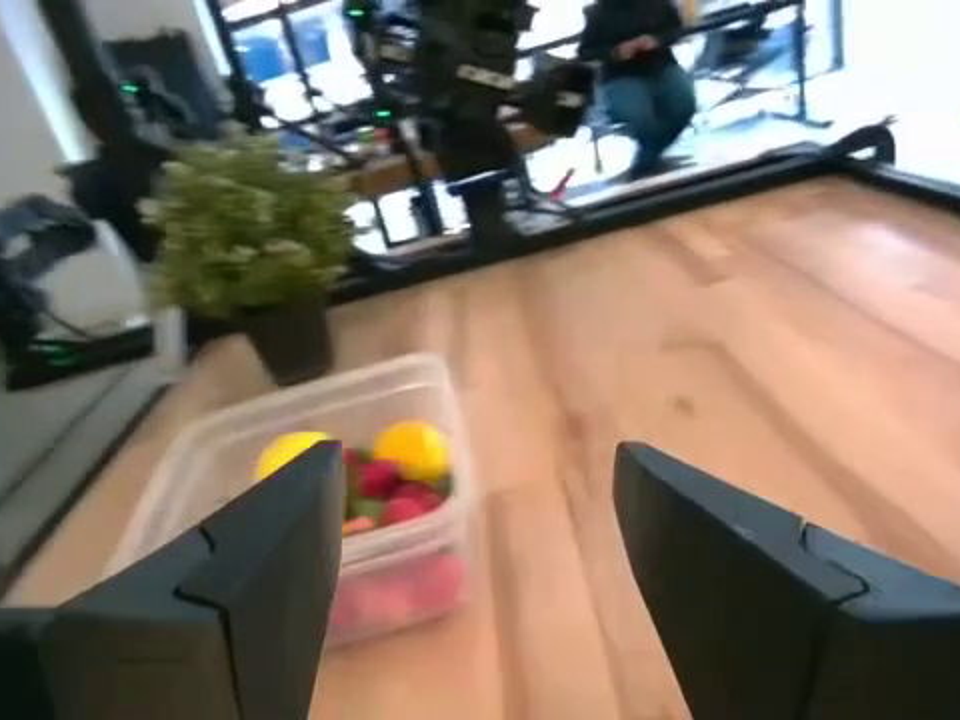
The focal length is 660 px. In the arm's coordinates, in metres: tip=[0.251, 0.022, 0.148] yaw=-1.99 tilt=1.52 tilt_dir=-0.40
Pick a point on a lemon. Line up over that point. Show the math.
Lemon: at (413, 447)
Spot straight below the gripper: below the picture
Gap right in the picture ~ -0.062 m
Gap up in the picture ~ 0.224 m
Picture right, in the arm's axes = (cos(yaw), sin(yaw)) = (cos(-1.99), sin(-1.99)) = (-0.407, -0.913)
Picture up, in the arm's axes = (-sin(yaw), cos(yaw)) = (0.913, -0.407)
Move = gap right * picture right + gap up * picture up = -0.062 * (-0.407, -0.913) + 0.224 * (0.913, -0.407) = (0.230, -0.035) m
New position = tip + move = (0.251, 0.022) + (0.230, -0.035) = (0.481, -0.013) m
Distance to move = sqrt(0.230**2 + (-0.035)**2) = 0.233 m
Lined up before moving (within 0.02 m)? 0.233 >= 0.02, so no
